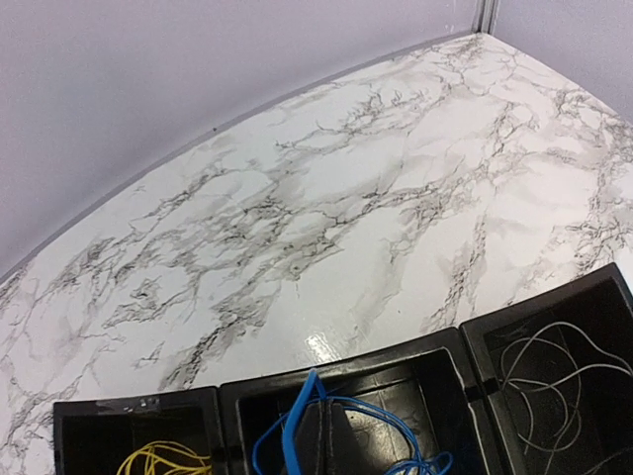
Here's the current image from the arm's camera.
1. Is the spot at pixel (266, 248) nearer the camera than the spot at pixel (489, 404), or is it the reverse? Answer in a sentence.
The nearer one is the spot at pixel (489, 404).
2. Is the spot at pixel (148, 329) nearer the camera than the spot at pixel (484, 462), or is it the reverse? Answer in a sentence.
The nearer one is the spot at pixel (484, 462).
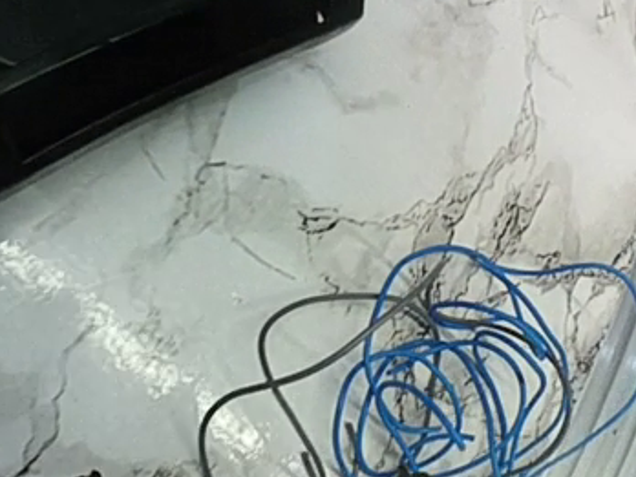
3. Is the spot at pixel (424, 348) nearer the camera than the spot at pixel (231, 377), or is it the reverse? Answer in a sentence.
The nearer one is the spot at pixel (231, 377).
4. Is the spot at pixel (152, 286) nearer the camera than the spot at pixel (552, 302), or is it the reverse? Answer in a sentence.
The nearer one is the spot at pixel (152, 286).
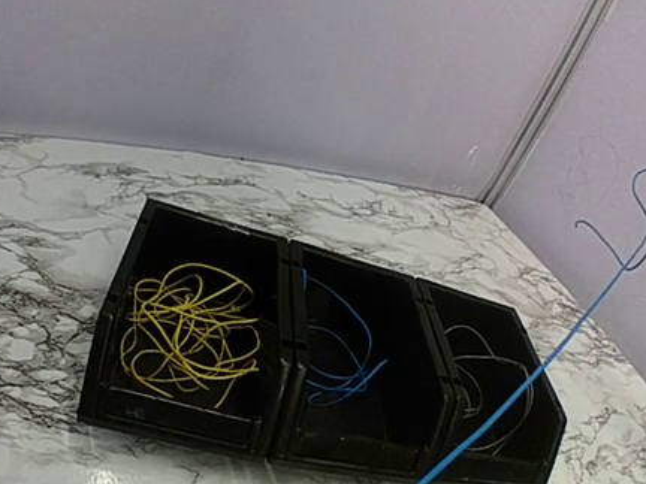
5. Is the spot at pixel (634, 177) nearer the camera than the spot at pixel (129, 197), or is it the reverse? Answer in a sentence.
The nearer one is the spot at pixel (129, 197).
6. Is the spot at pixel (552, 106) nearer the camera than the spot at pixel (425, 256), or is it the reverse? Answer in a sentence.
The nearer one is the spot at pixel (425, 256).
